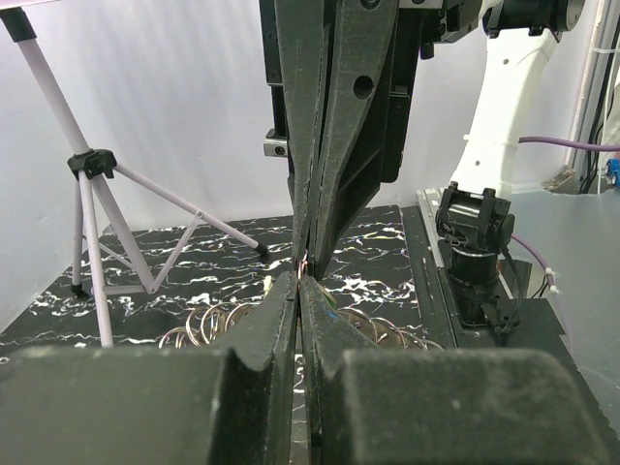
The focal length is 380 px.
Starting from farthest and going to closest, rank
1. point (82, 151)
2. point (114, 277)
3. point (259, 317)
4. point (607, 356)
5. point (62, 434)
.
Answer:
1. point (114, 277)
2. point (82, 151)
3. point (607, 356)
4. point (259, 317)
5. point (62, 434)

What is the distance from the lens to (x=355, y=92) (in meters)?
0.15

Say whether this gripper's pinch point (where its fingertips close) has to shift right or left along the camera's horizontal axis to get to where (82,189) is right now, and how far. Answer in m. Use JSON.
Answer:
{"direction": "left", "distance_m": 0.280}

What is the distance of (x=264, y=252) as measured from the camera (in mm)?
715

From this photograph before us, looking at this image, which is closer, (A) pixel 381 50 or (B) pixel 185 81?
(A) pixel 381 50

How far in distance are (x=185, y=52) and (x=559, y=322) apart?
0.72 metres

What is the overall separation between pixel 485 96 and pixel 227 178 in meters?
0.54

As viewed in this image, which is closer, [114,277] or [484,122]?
[484,122]

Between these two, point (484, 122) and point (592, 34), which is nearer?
point (484, 122)

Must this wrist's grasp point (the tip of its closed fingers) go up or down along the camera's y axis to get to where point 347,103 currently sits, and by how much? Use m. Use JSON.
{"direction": "up", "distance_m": 0.071}

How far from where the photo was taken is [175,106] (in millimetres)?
741

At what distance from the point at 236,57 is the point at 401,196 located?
16.81 inches

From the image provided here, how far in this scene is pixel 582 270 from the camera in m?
0.54

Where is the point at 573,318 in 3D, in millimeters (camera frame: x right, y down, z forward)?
(342, 104, 472)

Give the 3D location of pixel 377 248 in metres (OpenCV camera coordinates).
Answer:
(0.131, 0.023, 0.669)

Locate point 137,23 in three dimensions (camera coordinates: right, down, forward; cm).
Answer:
(-29.3, -37.4, 66.2)

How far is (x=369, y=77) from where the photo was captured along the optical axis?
0.15 meters

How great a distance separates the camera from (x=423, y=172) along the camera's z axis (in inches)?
30.83

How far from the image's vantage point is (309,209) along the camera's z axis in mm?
157

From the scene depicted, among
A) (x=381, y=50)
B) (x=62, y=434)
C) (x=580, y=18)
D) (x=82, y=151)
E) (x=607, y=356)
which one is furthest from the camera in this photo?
(x=580, y=18)

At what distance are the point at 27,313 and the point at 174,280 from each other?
27.8 cm

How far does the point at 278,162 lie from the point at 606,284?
583mm

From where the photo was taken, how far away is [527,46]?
0.42 meters

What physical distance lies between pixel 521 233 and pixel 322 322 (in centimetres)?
65.2

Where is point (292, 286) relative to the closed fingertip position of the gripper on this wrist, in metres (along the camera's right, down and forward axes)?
(-0.002, -0.001, -0.021)

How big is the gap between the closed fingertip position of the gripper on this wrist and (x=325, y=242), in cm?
2.1

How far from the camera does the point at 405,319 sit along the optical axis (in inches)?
20.41
